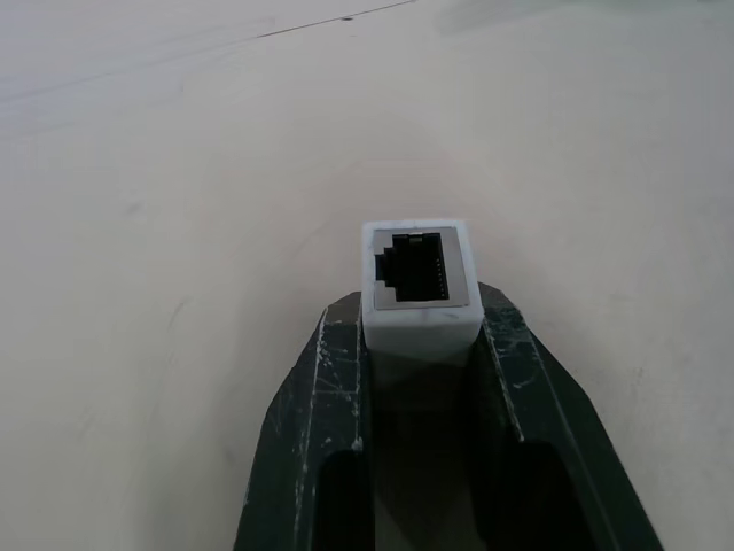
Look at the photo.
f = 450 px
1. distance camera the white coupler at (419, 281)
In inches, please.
About 3.2 inches
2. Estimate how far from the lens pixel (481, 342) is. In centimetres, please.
About 6.9 centimetres
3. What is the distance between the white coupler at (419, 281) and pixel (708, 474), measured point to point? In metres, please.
About 0.063 metres
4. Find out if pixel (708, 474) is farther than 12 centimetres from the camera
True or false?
False
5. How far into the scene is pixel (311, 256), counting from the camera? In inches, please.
About 4.6 inches
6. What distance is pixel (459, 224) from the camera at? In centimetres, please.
About 8.0 centimetres
